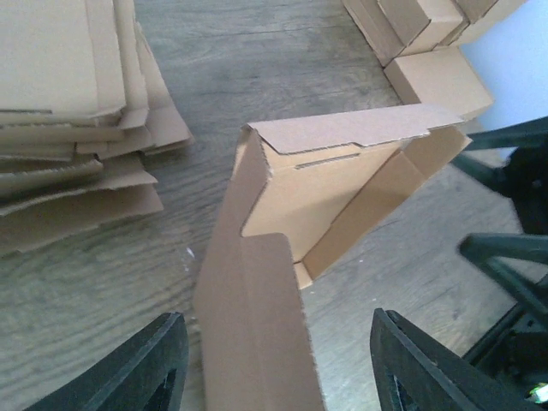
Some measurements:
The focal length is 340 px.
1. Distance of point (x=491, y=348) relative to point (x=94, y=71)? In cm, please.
59.6 centimetres
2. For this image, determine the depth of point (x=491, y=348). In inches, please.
17.7 inches
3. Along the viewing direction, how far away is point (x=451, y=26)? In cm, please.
54.3 centimetres
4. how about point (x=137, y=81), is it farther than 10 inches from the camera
Yes
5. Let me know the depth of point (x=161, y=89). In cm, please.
38.8 centimetres
